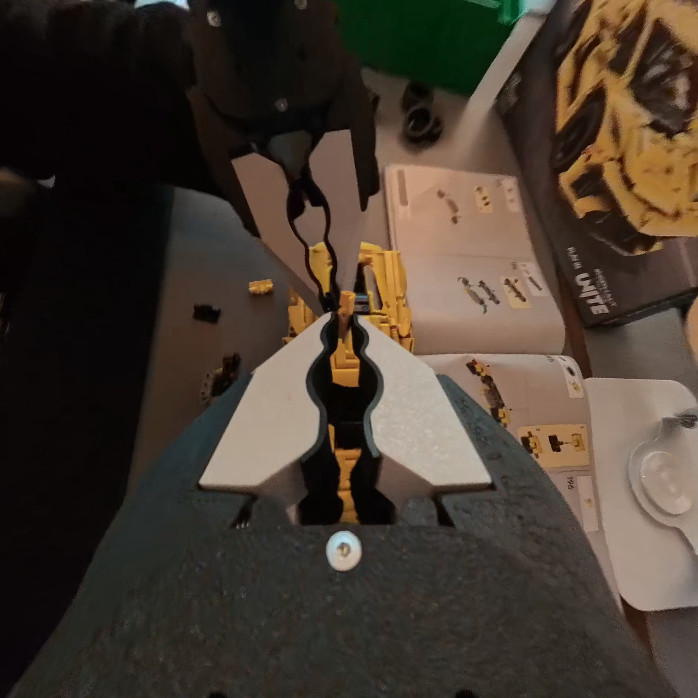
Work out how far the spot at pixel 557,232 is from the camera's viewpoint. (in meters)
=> 0.384 m
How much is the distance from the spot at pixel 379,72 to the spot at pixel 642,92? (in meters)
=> 0.333 m
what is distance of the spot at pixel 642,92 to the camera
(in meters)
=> 0.286 m
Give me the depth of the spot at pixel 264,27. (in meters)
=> 0.137 m
